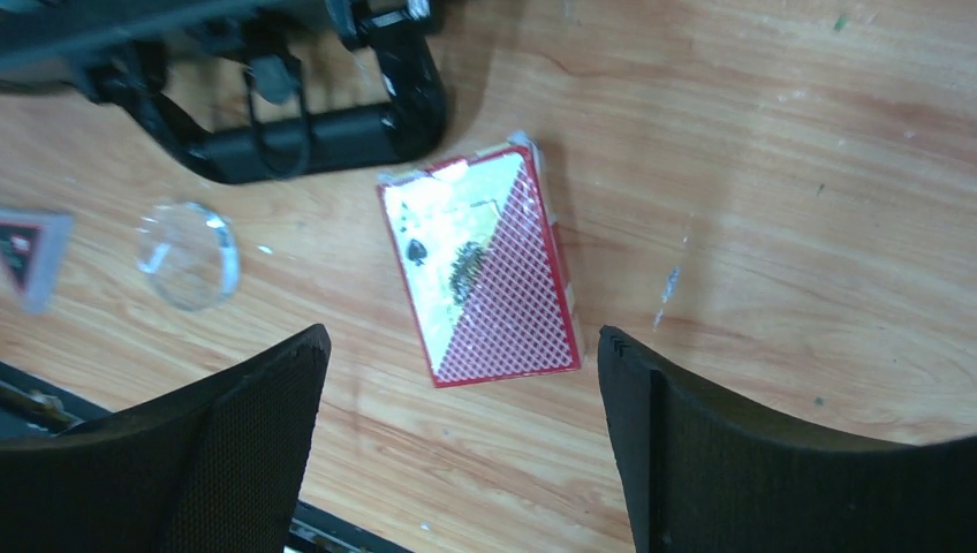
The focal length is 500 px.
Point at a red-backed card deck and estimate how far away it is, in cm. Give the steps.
Position in the image: (484, 270)
Edge pixels: (453, 158), (517, 377)
Size in pixels = sqrt((517 - 453)^2 + (377 - 158)^2) = 228 px
Physical size: about 9.1 cm
Distance from the camera = focal length * physical size / size in pixels = 500 * 9.1 / 228 = 20.0 cm
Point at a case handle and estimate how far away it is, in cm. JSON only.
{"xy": [310, 127], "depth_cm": 20.1}
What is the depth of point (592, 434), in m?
0.22
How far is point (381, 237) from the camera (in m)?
0.23
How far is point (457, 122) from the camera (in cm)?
20.7
